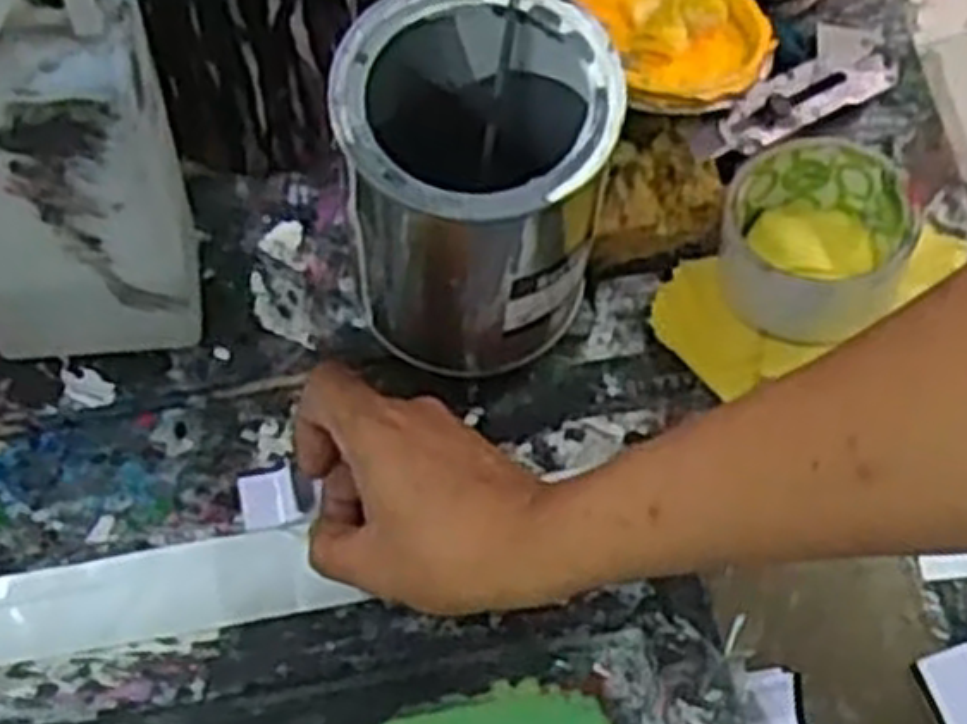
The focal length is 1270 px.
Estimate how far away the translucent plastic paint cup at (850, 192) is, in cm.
59.4
